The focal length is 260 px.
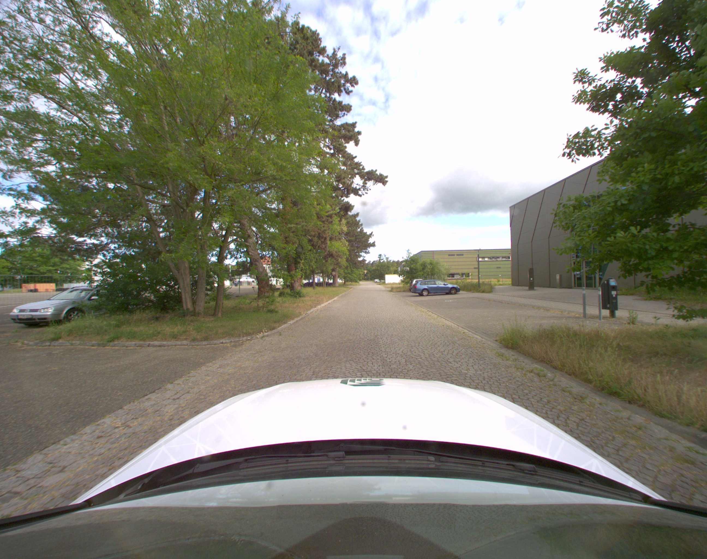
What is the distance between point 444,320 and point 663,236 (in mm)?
6281

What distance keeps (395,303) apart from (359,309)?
418 centimetres

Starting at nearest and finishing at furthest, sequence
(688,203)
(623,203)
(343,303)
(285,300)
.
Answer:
(623,203) < (688,203) < (285,300) < (343,303)

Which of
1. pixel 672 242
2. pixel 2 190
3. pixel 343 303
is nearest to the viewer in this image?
pixel 672 242

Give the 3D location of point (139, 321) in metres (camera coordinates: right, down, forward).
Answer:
(-7.40, 1.45, 8.94)

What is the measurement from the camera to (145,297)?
10.9 meters

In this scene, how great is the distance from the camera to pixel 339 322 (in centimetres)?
975

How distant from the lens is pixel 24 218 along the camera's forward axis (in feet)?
25.4

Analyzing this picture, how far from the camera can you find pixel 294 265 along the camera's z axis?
1923 centimetres

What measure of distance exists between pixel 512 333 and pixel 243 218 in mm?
7544

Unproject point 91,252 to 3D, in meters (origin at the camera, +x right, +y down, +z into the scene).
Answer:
(-13.98, -1.33, 13.87)

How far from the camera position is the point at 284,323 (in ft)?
31.8

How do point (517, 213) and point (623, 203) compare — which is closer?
point (623, 203)

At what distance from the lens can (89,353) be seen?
244 inches

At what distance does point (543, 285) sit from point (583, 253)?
26318mm

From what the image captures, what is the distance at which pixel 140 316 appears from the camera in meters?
9.11

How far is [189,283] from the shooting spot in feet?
31.8

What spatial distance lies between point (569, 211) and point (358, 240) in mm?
35951

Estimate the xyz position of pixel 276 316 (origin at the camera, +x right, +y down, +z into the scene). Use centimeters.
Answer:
(-310, 145, 1004)

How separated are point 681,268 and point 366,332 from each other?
6.39 metres

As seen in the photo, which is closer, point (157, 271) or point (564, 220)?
point (564, 220)

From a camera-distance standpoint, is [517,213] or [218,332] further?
[517,213]

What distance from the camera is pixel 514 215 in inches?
1277
